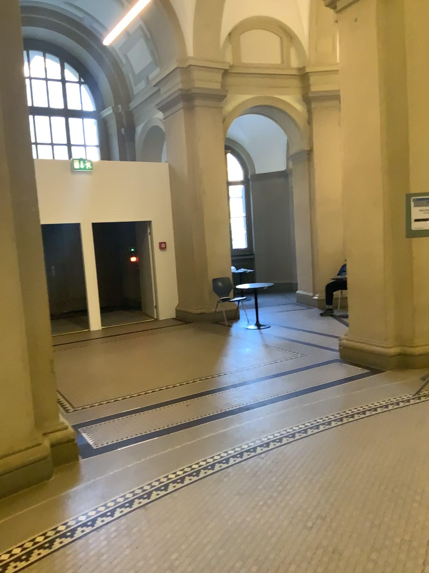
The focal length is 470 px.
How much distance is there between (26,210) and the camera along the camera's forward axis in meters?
3.29

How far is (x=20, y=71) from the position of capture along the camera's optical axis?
11.0 ft

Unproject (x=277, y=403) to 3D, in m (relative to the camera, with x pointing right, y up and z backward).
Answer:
(0.58, -1.12, -4.34)

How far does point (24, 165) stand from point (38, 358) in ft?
4.40

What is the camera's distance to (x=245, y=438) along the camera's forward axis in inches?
142

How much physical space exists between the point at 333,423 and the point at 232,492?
1273 millimetres

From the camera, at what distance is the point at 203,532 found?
8.16 ft

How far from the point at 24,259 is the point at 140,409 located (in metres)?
1.87

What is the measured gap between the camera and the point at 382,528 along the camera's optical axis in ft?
8.00

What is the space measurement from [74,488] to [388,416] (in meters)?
2.48

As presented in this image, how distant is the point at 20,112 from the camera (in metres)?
3.31

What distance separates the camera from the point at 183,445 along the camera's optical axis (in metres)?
3.57

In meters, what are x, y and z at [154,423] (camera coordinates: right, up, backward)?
(-0.50, -1.21, -4.03)

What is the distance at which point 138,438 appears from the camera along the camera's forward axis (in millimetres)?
3703

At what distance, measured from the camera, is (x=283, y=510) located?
264cm

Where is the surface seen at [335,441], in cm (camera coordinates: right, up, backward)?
(89, -118, -348)

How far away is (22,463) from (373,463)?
90.3 inches
